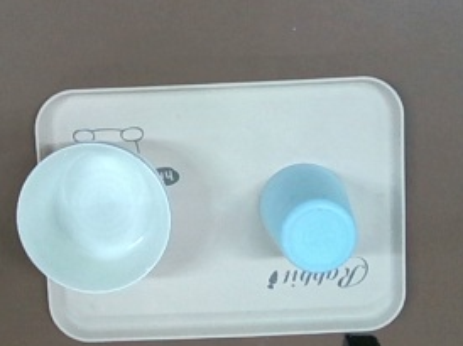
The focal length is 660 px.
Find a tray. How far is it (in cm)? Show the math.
Position in the image: (215, 140)
Edges: (217, 85), (228, 336)
Size in the image = √((228 - 217)² + (336 - 85)²) = 251 px
Physical size ≈ 22.1 cm
Depth = focal length × physical size / size in the image = 660 × 22.1 / 251 = 58.1 cm
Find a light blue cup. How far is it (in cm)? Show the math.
Position in the image: (306, 211)
Edges: (272, 236), (346, 199)
Size in the image = √((346 - 272)² + (236 - 199)²) = 83 px
Physical size ≈ 6.1 cm
Depth = focal length × physical size / size in the image = 660 × 6.1 / 83 = 48.5 cm
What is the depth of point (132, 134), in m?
0.55
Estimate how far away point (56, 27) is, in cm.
54.6
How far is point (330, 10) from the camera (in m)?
0.54
